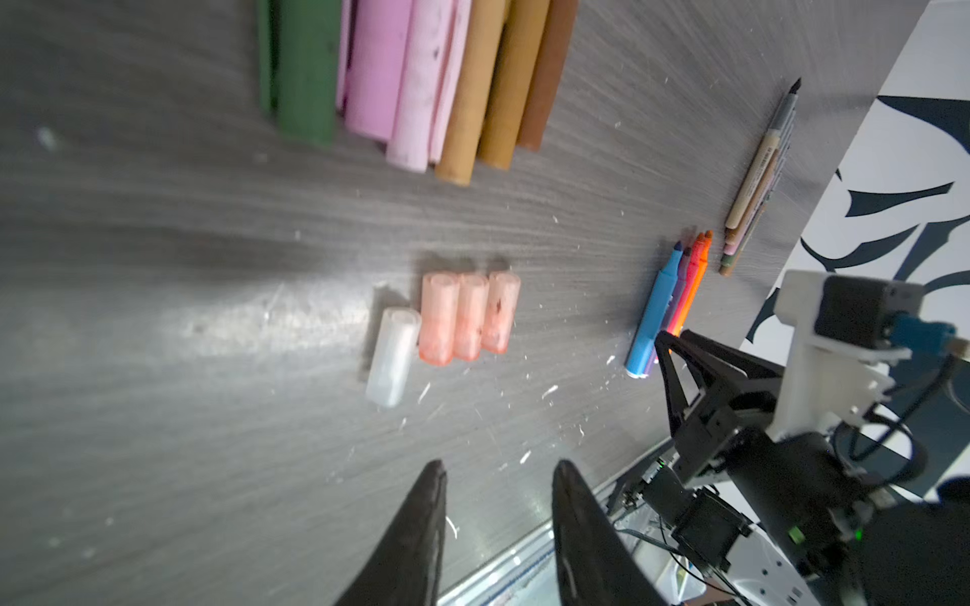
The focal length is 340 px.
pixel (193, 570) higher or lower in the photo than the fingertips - Lower.
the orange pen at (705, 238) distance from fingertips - 28.8 centimetres.
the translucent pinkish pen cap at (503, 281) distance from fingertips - 8.4 centimetres.
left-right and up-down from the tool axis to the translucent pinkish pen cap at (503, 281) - Right: 0.5 centimetres, up: 2.1 centimetres.
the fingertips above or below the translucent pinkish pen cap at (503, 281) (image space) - Below.
